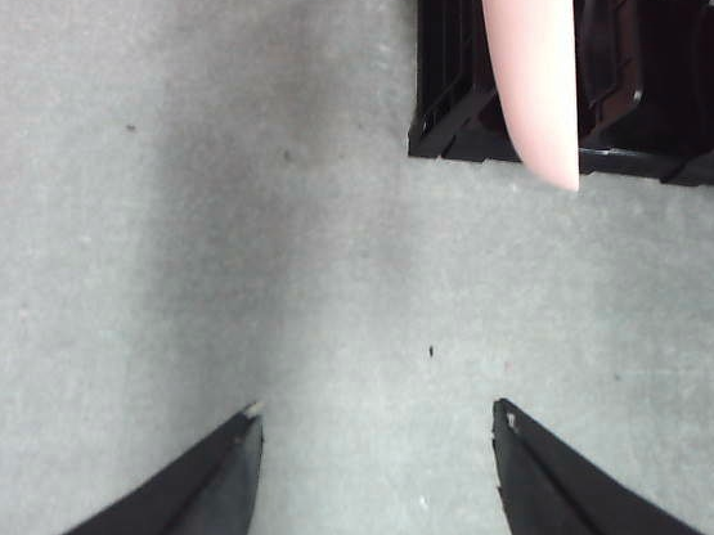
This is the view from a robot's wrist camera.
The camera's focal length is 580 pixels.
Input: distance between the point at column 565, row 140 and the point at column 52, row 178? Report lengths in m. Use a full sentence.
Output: The direct distance between the point at column 565, row 140 and the point at column 52, row 178 works out to 0.220 metres.
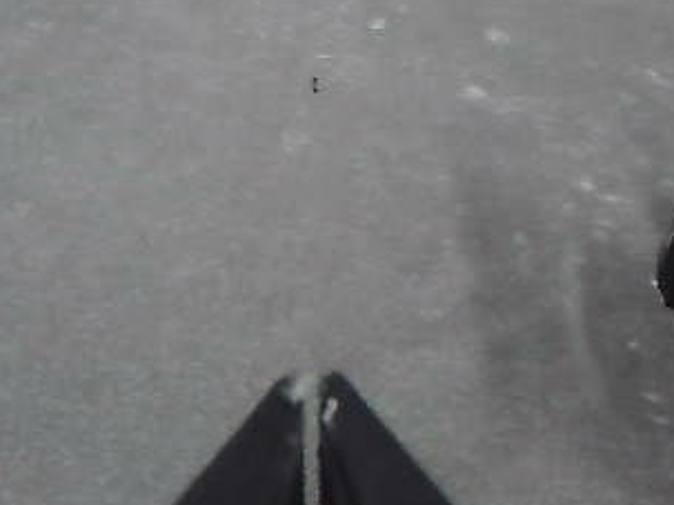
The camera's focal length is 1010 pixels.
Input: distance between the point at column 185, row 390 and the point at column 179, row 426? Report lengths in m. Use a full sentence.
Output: The direct distance between the point at column 185, row 390 and the point at column 179, row 426 works out to 0.014 metres.
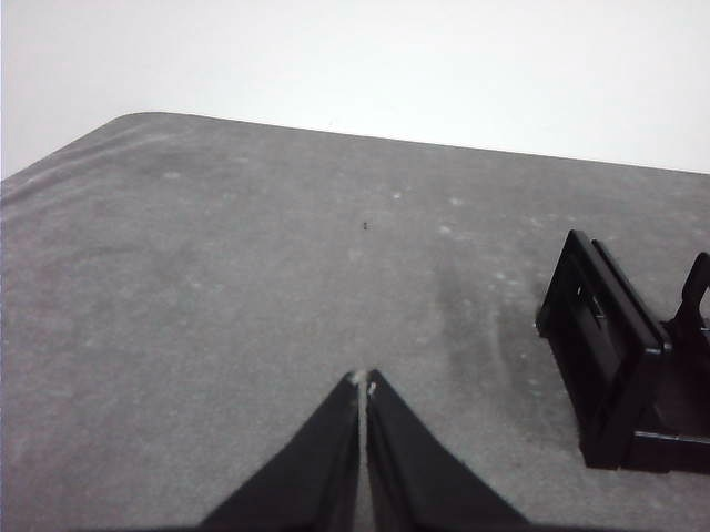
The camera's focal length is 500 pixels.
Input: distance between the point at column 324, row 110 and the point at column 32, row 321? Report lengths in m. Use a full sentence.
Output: The direct distance between the point at column 324, row 110 and the point at column 32, row 321 works out to 0.468 metres.
